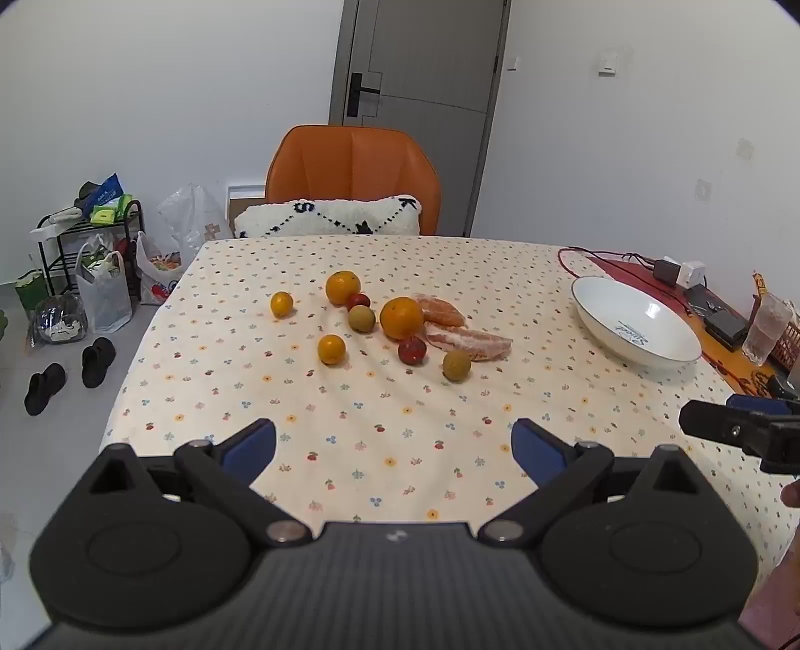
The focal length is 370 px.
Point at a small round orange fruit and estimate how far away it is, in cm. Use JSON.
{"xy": [401, 314], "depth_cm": 35.0}
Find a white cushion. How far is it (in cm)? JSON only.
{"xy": [395, 215], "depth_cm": 93.6}
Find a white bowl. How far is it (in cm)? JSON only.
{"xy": [629, 321], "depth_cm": 46.7}
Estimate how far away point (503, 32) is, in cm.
148.6
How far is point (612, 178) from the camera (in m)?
1.10
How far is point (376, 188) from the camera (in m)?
0.99
